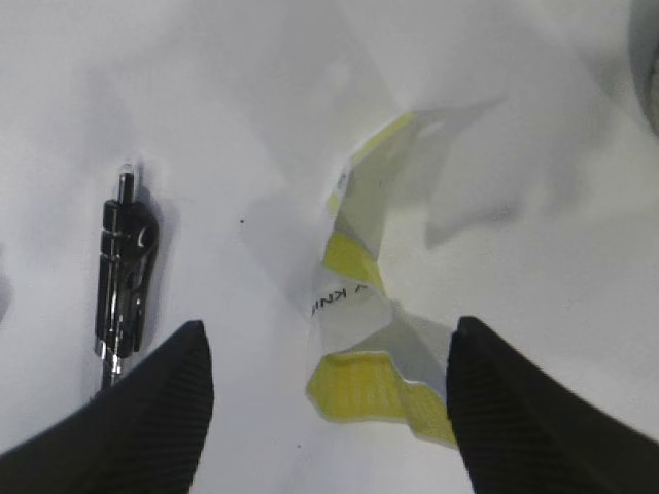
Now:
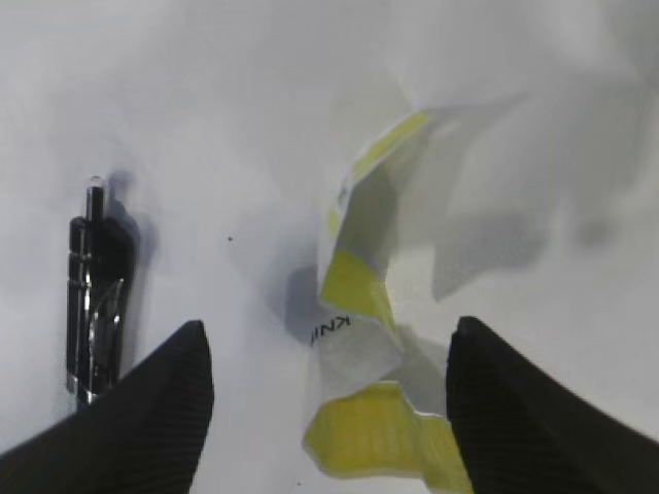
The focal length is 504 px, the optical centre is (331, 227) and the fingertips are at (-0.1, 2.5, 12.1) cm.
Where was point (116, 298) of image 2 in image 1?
[141, 273]
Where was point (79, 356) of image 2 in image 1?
[108, 322]
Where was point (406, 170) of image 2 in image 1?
[396, 161]
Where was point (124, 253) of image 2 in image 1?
[149, 232]
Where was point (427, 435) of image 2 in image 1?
[414, 396]
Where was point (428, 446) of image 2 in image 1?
[414, 404]
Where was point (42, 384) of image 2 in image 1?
[72, 344]
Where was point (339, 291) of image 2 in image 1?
[337, 267]
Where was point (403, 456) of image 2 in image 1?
[391, 406]
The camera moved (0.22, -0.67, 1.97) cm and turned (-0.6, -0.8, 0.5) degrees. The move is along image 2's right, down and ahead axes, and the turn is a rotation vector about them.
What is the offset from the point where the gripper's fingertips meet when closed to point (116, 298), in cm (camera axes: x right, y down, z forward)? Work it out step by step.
In image 1: (141, 273)
Lens distortion: small
Corrected for the turn = (141, 273) rotated by (0.6, 0.8, -0.5) degrees = (150, 269)
Disparity in x = 150 - 116 = 34 px
Pixels from centre = 150 - 331 = -181 px
Depth = (focal length * move right - pixels from centre * move ahead) / disparity = (504 * 0.22 - (-181) * 1.97) / 34 = (110.88 - (-356.57)) / 34 = 467.45 / 34 = 13.7 cm
Right of the camera = (x - centre x) * depth / focal length = (116 - 331) * 13.7 / 504 = -5.8 cm
Down from the camera = (y - centre y) * depth / focal length = (298 - 227) * 13.7 / 504 = 1.9 cm
Offset = (right, down, depth) - fingertips = (-5.8, 1.9, 13.7) - (-0.1, 2.5, 12.1) = (-5.7, -0.6, 1.6) cm
Between the fingers? no
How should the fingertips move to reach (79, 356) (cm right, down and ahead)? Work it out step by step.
In image 1: (108, 322)
Lens distortion: small
Corrected for the turn = (108, 322) rotated by (0.6, 0.8, -0.5) degrees = (118, 318)
Disparity in x = 118 - 79 = 39 px
Pixels from centre = 118 - 331 = -213 px
Depth = (focal length * move right - pixels from centre * move ahead) / disparity = (504 * 0.22 - (-213) * 1.97) / 39 = (110.88 - (-419.61)) / 39 = 530.49 / 39 = 13.6 cm
Right of the camera = (x - centre x) * depth / focal length = (79 - 331) * 13.6 / 504 = -6.8 cm
Down from the camera = (y - centre y) * depth / focal length = (356 - 227) * 13.6 / 504 = 3.5 cm
Offset = (right, down, depth) - fingertips = (-6.8, 3.5, 13.6) - (-0.1, 2.5, 12.1) = (-6.7, 1.0, 1.5) cm
Between the fingers? no
